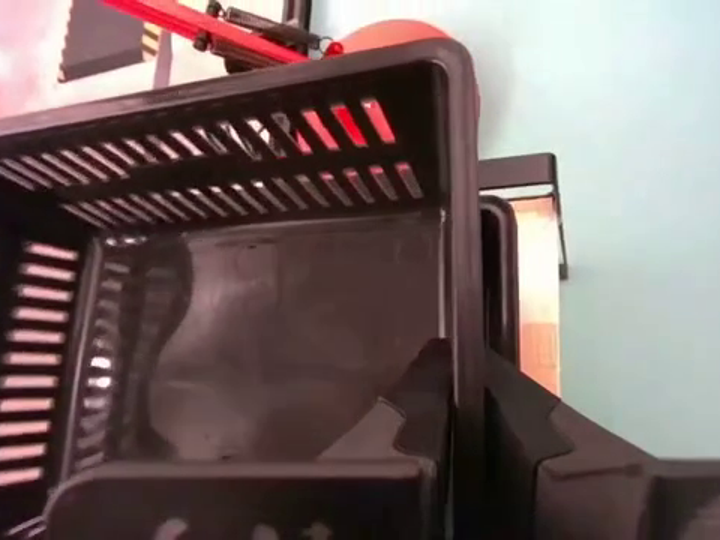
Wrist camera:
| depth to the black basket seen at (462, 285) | 8.3 cm |
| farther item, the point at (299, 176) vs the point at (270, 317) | the point at (270, 317) |
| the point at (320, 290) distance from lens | 16.6 cm |
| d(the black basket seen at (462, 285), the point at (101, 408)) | 16.3 cm |
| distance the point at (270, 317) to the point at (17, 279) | 9.2 cm |
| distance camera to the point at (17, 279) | 18.4 cm |
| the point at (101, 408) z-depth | 18.9 cm |
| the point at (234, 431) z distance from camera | 16.7 cm |
